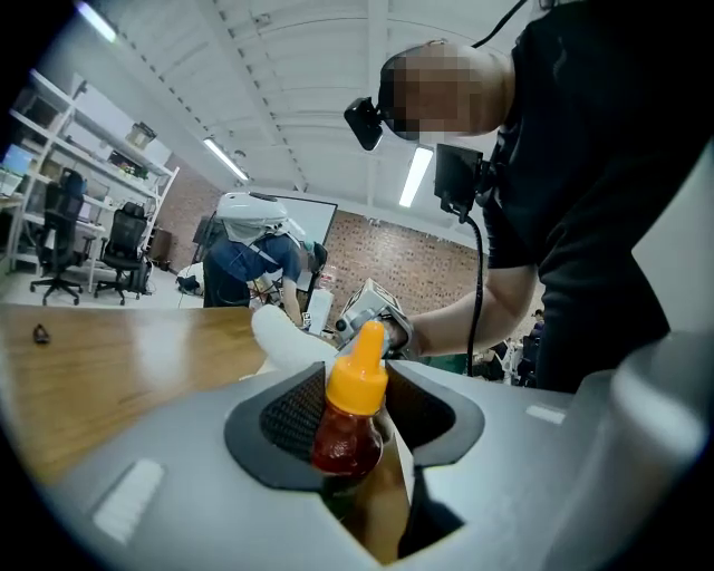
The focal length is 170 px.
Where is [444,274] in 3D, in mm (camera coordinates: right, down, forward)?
(1776, -153, 3169)

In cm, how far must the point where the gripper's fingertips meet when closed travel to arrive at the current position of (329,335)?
284.2

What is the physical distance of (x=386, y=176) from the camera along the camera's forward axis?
8.511ft

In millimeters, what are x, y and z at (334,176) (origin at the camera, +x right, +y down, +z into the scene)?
(-436, -2065, 2955)

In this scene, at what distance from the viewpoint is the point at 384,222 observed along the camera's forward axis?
132.45 inches

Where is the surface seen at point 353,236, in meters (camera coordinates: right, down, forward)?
(-0.069, -0.920, 3.326)

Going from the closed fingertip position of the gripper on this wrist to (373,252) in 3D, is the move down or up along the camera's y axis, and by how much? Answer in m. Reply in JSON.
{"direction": "up", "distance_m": 0.643}

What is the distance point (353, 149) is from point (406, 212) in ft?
5.63

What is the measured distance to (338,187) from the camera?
3298 millimetres

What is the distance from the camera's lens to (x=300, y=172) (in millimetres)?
3014

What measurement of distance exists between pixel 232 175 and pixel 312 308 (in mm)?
3929

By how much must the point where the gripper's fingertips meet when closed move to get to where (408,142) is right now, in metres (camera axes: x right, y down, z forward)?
(0.673, -1.883, 1.654)

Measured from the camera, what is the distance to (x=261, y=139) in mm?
2155

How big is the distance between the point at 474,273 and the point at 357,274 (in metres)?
2.49

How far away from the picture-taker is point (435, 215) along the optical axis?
3.25 metres

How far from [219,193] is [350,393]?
5591 mm

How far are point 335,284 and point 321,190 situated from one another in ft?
7.29

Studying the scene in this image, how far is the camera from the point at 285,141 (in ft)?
7.15

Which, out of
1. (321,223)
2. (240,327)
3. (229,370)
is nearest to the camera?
(229,370)

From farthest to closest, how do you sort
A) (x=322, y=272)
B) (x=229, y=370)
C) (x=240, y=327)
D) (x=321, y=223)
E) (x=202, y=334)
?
(x=322, y=272), (x=321, y=223), (x=240, y=327), (x=202, y=334), (x=229, y=370)

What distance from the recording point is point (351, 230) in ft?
10.99

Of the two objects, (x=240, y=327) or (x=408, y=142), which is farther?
(x=408, y=142)

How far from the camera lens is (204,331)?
12.82 inches

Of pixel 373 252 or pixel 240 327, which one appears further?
pixel 373 252

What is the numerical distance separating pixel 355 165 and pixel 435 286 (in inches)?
104.99

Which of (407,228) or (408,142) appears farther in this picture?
(407,228)

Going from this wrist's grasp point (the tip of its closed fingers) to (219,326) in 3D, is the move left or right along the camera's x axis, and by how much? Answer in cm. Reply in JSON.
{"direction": "left", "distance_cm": 39.6}
